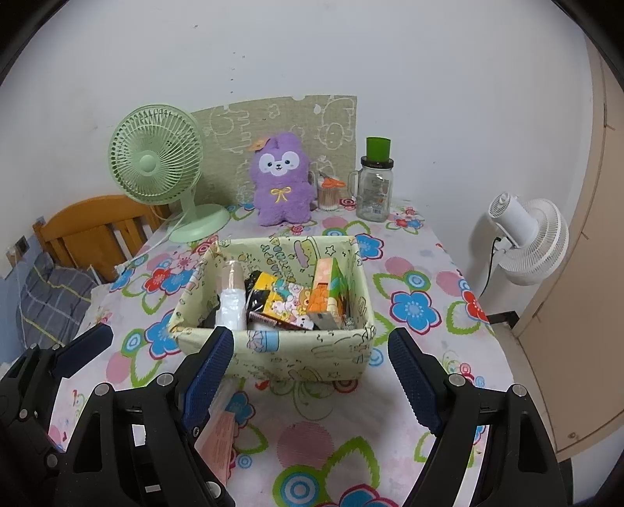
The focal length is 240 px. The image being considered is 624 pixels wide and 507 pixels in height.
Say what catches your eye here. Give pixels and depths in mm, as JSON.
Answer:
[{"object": "purple plush animal", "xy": [282, 179], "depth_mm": 489}, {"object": "yellow cartoon-printed packet", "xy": [289, 302], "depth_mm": 257}, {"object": "green cap", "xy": [378, 149], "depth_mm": 434}, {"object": "green desk fan", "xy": [156, 156], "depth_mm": 337}, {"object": "orange carton", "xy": [324, 296], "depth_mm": 233}]

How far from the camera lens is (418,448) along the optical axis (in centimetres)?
17.7

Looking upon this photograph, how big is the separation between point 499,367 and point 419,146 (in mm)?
550

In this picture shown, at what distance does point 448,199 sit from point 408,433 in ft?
2.152

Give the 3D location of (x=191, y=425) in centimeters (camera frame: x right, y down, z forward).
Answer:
(-4.1, 5.4, 6.1)

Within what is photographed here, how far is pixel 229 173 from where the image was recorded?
0.589m

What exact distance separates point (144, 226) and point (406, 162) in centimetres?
83.7

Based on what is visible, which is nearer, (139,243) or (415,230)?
(415,230)

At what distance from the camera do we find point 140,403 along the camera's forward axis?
59 millimetres

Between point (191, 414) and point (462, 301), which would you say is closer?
point (191, 414)

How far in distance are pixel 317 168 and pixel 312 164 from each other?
17 mm

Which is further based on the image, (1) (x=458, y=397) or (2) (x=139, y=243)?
(2) (x=139, y=243)

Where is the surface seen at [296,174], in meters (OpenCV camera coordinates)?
(-0.030, -0.202, 0.497)

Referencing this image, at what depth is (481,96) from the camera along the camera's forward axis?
40.9 cm

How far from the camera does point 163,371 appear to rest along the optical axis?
25.7cm

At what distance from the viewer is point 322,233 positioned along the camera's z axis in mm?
496

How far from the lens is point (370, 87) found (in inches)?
17.55

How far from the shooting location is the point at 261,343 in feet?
0.629
